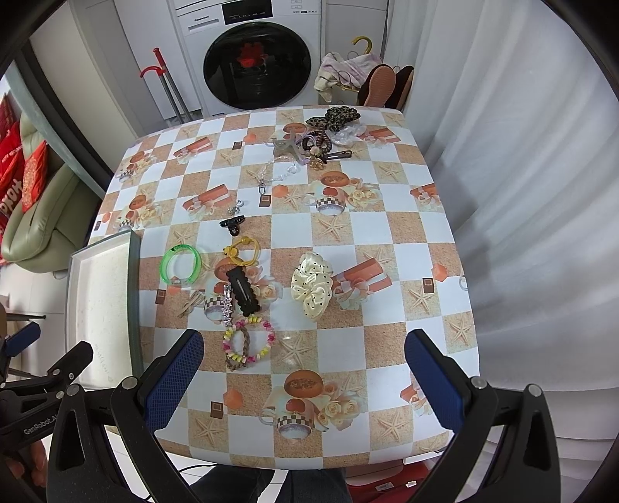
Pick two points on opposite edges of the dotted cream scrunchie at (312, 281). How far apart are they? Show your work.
Actual size ≈ 6.6 cm
Edge pixels: (303, 304), (323, 259)
Apparent size = √((323 - 303)² + (304 - 259)²) = 49 px
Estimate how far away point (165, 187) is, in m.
0.435
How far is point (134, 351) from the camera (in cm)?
29.2
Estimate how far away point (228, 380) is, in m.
0.301
